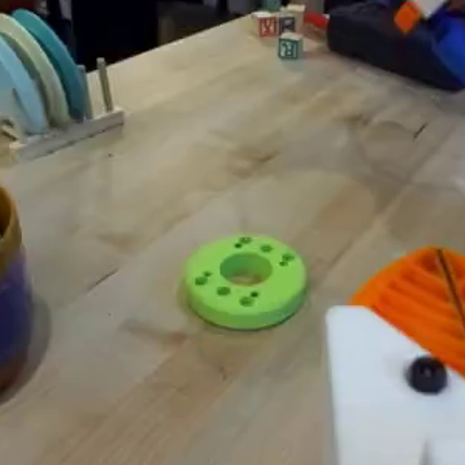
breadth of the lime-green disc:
85mm
